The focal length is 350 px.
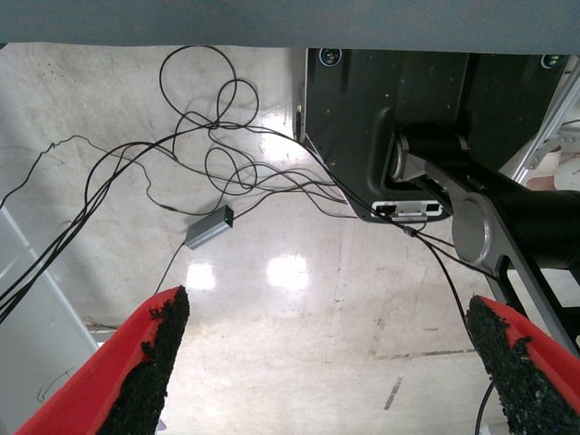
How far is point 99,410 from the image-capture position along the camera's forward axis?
0.060m

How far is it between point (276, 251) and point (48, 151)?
3.122 feet

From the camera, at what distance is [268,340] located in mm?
2158

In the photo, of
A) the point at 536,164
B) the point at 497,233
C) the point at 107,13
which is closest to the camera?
the point at 107,13

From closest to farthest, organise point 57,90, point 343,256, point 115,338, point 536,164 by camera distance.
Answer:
point 115,338, point 57,90, point 536,164, point 343,256

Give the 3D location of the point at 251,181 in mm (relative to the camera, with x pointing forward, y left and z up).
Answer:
(1347, 170, 149)

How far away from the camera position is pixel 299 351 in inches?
89.81

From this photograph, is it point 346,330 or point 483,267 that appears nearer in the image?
point 483,267

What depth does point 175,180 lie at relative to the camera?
4.338 ft

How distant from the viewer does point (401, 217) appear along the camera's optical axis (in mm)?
1042

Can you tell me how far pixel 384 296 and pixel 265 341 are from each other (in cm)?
78.2

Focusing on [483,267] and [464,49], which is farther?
[483,267]

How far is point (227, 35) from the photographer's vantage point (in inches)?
7.42

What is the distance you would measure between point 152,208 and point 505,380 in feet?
4.811

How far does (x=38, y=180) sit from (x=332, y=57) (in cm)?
115.6

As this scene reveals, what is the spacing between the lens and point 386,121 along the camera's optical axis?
2.908 ft

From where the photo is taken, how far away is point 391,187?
972mm

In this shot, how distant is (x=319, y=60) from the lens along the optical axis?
784 millimetres

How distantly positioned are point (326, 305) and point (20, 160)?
150.7 cm

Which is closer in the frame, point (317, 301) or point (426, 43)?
point (426, 43)

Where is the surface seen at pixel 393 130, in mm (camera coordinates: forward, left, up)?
(886, -246, 229)

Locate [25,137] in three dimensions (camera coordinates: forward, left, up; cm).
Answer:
(116.0, 90.0, 27.8)

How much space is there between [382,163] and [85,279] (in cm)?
151.9
